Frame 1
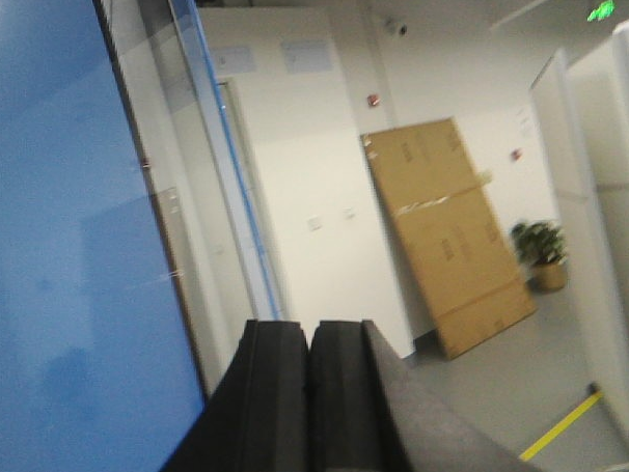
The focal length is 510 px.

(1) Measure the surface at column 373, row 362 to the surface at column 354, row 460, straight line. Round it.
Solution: 2 cm.
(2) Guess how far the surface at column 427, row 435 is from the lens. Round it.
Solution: 8 cm.
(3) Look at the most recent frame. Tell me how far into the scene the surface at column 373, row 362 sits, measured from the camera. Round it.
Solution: 10 cm.
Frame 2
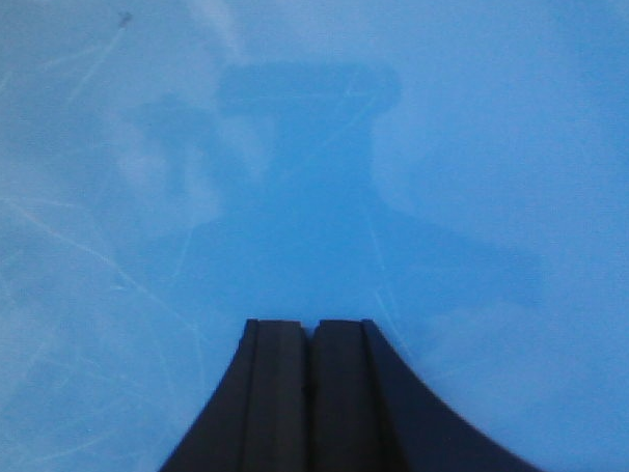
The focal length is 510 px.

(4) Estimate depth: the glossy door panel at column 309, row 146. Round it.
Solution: 12 cm.
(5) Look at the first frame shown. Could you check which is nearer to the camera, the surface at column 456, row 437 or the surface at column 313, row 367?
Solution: The surface at column 456, row 437.
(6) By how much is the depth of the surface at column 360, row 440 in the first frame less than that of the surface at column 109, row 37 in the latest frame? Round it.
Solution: 3 cm.
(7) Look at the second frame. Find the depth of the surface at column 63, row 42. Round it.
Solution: 11 cm.
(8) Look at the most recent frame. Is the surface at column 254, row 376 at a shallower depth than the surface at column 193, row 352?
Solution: Yep.
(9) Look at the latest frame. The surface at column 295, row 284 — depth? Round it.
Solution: 12 cm.
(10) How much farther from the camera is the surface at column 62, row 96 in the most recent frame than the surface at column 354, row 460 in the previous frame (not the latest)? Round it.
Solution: 4 cm.
